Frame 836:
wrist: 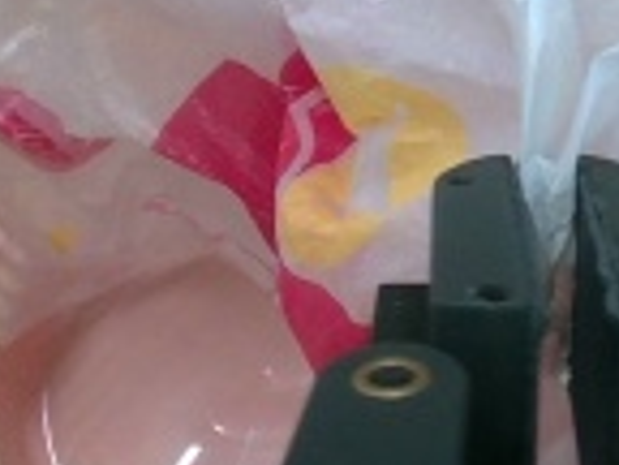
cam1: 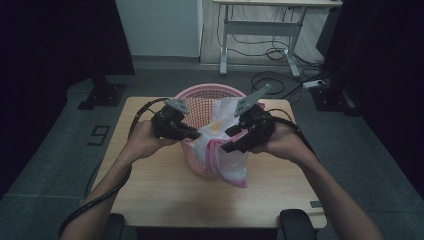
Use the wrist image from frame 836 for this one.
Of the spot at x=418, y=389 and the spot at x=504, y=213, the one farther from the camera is the spot at x=504, y=213.
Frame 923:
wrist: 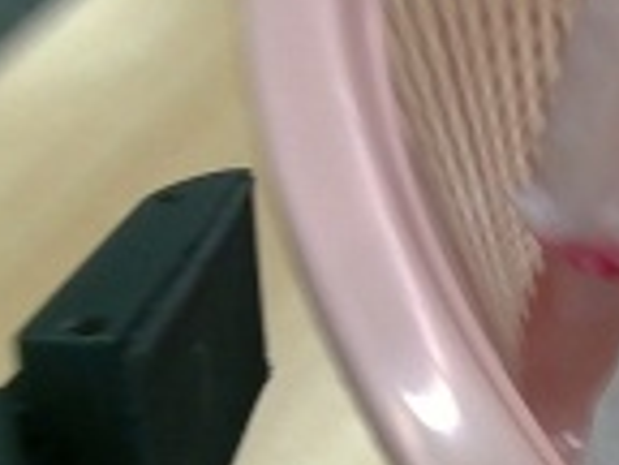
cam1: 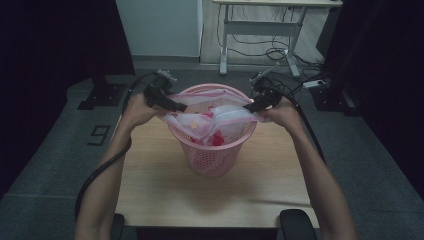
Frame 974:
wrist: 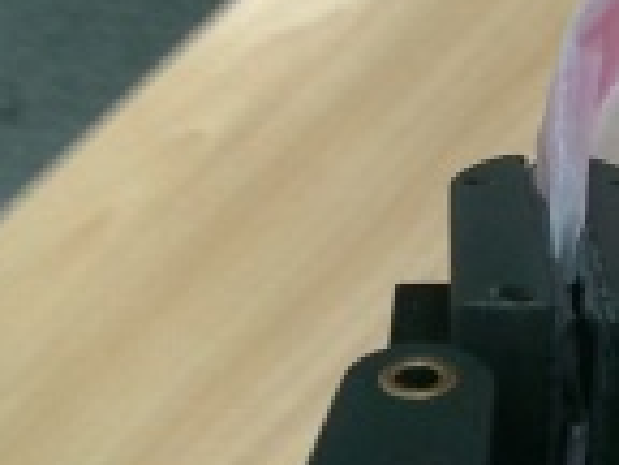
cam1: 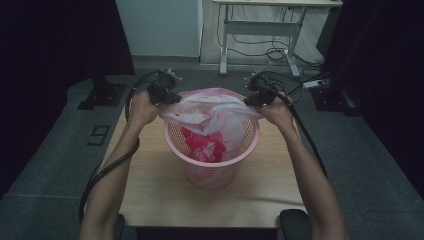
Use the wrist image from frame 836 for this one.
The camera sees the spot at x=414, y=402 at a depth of 0.071 m.
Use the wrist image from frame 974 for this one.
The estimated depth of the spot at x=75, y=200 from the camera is 0.432 m.
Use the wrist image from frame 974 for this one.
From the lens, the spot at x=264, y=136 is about 0.412 m away.
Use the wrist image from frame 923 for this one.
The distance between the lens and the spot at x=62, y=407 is 0.078 m.
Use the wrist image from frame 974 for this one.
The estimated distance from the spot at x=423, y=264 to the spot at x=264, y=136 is 0.095 m.
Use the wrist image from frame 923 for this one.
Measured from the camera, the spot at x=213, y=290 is 0.090 m away.
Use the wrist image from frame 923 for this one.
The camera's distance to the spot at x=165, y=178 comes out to 0.398 m.
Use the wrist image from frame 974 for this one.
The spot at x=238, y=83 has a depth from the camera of 0.426 m.
